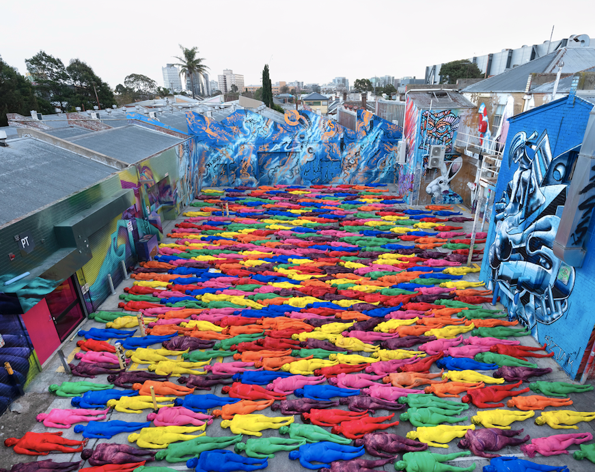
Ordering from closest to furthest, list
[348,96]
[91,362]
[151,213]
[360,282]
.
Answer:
[91,362] → [360,282] → [151,213] → [348,96]

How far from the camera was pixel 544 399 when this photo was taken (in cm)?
902

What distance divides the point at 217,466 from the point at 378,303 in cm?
806

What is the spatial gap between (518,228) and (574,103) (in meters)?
4.10

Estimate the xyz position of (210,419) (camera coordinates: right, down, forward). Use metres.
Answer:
(-2.19, 4.62, 8.76)

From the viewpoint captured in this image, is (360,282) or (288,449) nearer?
(288,449)

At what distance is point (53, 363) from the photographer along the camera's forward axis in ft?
35.7

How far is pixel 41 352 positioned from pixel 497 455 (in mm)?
12627

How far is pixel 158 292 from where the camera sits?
573 inches

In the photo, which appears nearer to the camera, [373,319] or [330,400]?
[330,400]

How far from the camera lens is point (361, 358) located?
10.6 metres

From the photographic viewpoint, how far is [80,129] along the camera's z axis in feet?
76.1

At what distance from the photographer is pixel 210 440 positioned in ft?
26.5

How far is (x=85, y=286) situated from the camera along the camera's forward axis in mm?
12836

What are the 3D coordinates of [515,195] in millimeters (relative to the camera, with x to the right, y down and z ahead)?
(7643, -1402, 12195)

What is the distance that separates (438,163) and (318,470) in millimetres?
20463

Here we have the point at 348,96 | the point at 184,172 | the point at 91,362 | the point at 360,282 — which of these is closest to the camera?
the point at 91,362

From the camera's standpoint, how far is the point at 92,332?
12.0m

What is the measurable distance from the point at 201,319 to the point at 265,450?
228 inches

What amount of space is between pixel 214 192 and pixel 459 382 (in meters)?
23.1

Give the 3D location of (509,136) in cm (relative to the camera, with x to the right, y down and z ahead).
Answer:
(775, -363, 1269)

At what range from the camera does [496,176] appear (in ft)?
51.3

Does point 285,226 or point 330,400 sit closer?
point 330,400
